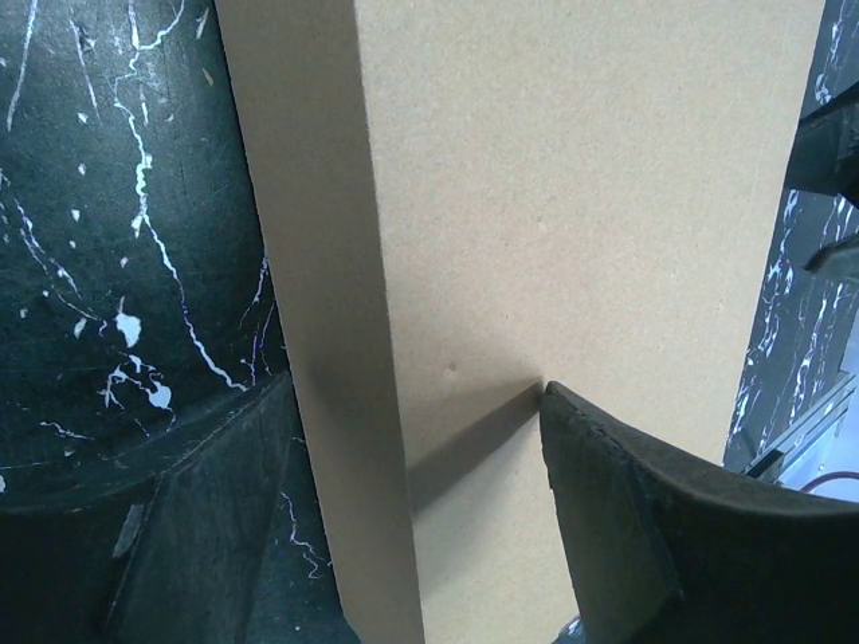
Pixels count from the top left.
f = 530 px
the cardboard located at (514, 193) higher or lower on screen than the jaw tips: Higher.
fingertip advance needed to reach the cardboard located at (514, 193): 17 mm.
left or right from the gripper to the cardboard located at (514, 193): Right.
